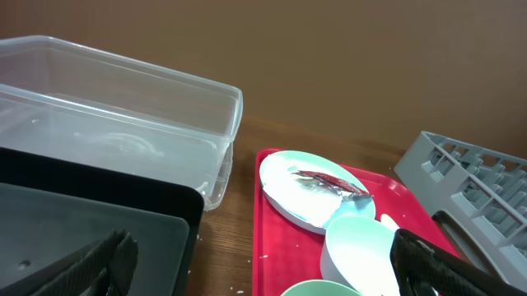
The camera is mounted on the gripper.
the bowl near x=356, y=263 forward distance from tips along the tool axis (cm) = 15
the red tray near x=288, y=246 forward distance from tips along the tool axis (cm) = 16
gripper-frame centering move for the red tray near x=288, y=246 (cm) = 3 to the right, 17 down
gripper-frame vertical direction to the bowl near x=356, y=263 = down
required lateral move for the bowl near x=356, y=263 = right
